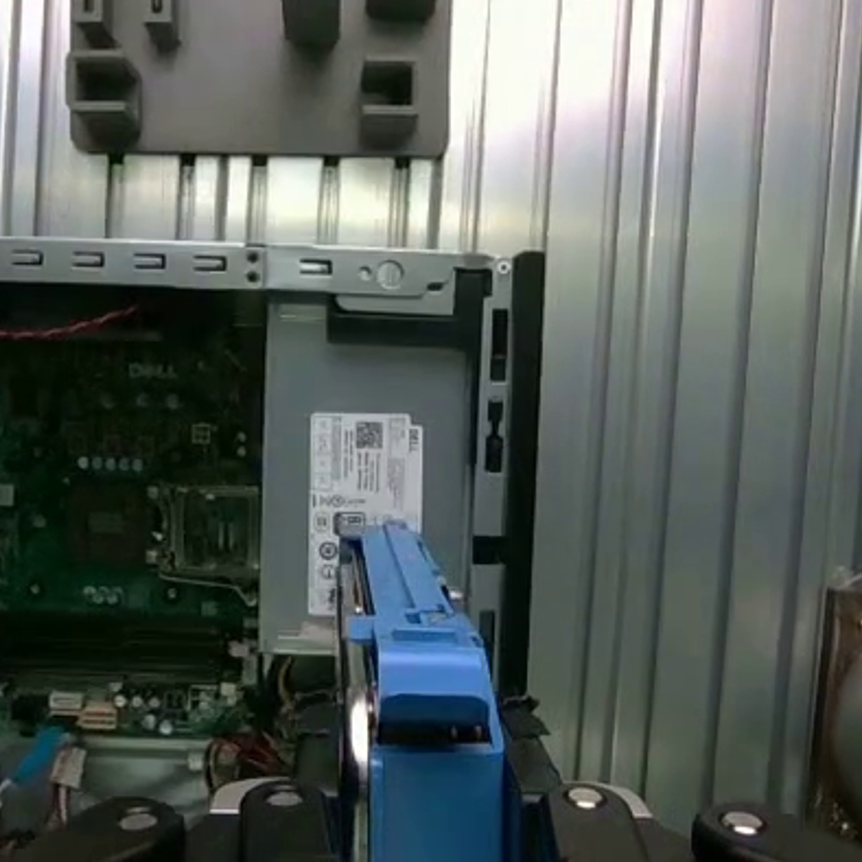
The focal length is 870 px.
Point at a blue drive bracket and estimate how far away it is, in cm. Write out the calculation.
Position in the image: (440, 740)
Edges: (375, 726), (497, 714)
Apparent span = √((497 − 375)² + (726 − 714)²) = 123 px
Physical span ≈ 1.9 cm
Distance = focal length × physical span / apparent span = 870 × 1.9 / 123 = 13.4 cm
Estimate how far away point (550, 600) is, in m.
0.492
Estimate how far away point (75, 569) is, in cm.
46.7
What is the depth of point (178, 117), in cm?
46.9
